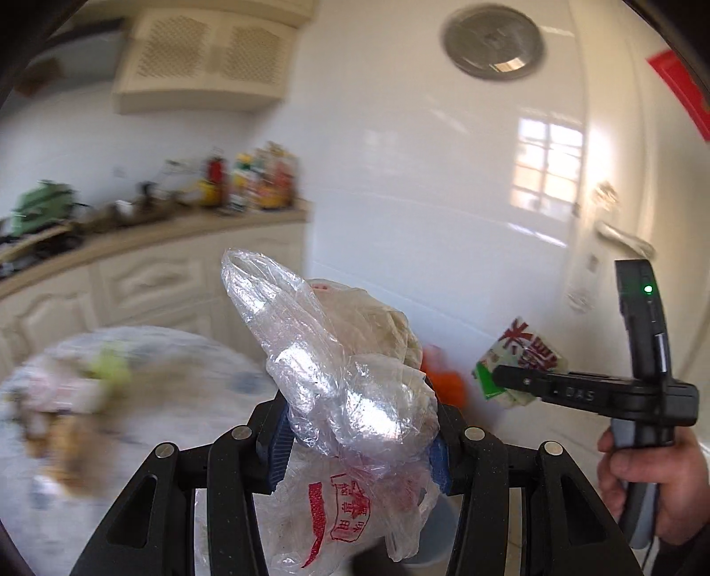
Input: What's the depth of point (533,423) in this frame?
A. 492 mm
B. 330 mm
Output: A
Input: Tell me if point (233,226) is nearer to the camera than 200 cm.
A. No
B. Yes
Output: B
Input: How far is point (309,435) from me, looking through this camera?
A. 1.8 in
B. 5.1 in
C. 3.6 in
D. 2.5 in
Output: C
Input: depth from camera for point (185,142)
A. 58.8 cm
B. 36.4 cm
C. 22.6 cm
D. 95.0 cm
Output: D
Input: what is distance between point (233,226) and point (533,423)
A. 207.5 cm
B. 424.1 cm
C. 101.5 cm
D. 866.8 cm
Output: C
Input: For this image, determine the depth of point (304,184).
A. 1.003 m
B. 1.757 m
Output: A
